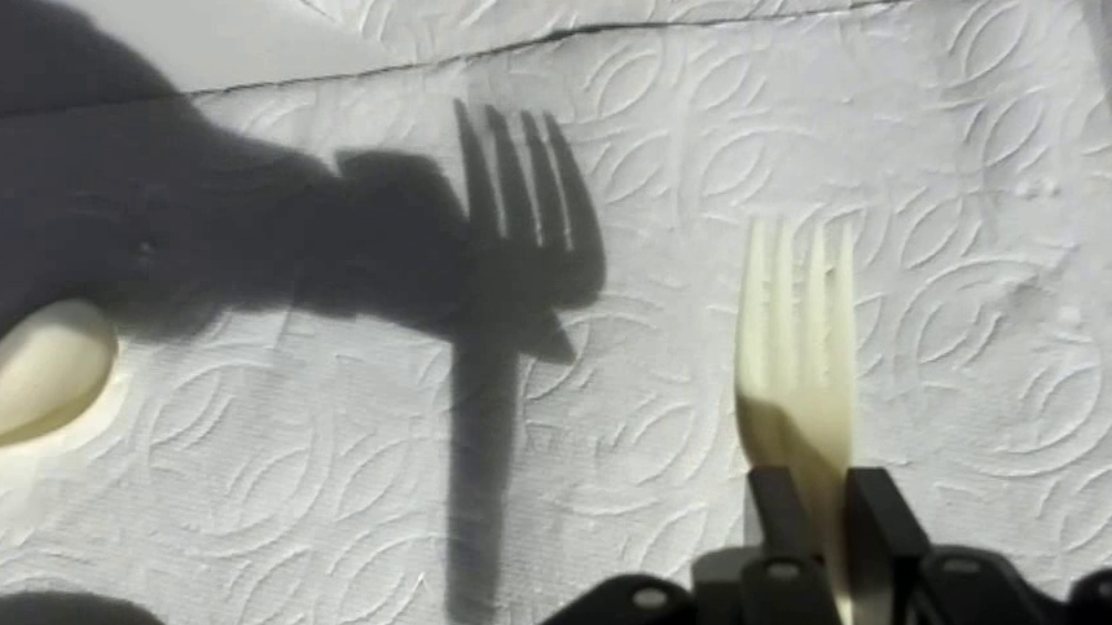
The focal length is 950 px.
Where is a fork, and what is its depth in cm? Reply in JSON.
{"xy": [792, 313], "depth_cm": 19.2}
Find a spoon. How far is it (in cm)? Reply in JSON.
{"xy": [33, 387], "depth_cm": 26.0}
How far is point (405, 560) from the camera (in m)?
0.24
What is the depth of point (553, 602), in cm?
23.5
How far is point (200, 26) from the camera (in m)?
0.29
